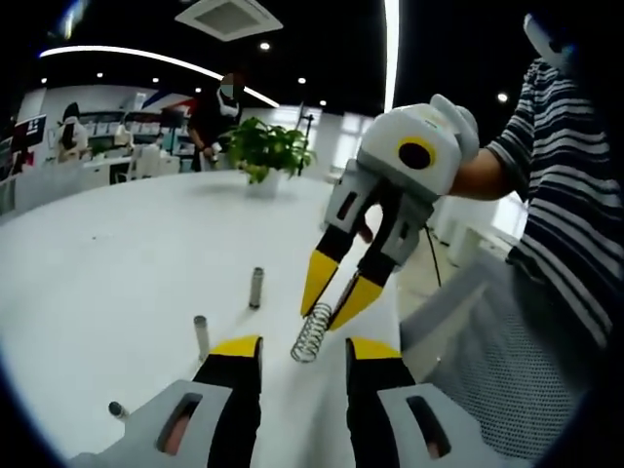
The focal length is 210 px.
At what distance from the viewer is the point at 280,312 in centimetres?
25.6

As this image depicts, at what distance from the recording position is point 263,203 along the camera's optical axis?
74.1 centimetres

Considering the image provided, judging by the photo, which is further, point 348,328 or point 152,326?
point 348,328

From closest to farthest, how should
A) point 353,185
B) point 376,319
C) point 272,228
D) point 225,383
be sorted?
1. point 225,383
2. point 353,185
3. point 376,319
4. point 272,228

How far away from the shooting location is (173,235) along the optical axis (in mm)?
367

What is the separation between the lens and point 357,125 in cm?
399.8

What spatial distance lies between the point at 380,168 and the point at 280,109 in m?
5.248

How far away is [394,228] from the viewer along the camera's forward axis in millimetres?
151

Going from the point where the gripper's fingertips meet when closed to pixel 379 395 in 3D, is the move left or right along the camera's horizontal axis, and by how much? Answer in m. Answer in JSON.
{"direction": "right", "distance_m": 0.021}

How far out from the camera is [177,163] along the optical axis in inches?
100.71

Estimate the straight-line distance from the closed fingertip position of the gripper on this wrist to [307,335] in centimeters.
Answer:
2.2

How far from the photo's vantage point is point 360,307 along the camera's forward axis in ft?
0.452

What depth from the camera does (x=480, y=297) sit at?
7.55 inches

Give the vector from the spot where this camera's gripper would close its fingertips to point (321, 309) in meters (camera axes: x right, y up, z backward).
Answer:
(0.005, 0.008, -0.031)

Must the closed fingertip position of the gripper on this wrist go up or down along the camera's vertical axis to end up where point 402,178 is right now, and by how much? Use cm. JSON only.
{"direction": "up", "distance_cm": 10.7}

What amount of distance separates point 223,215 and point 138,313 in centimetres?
39.3

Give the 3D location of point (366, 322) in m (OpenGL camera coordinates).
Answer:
(0.080, -0.115, -0.270)

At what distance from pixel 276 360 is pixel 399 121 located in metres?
0.232

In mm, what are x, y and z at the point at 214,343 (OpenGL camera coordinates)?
(-101, -108, -182)

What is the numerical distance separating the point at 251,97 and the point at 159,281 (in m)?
5.429

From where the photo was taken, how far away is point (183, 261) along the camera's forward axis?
0.299 m

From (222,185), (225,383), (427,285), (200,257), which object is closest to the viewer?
(225,383)

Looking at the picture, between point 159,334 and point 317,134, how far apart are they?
4.870 m

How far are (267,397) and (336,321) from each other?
0.100 meters

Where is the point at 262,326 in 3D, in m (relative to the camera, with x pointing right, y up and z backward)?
(-0.056, -0.100, -0.226)

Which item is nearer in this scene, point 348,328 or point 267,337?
point 267,337

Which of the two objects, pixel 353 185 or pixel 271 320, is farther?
pixel 271 320
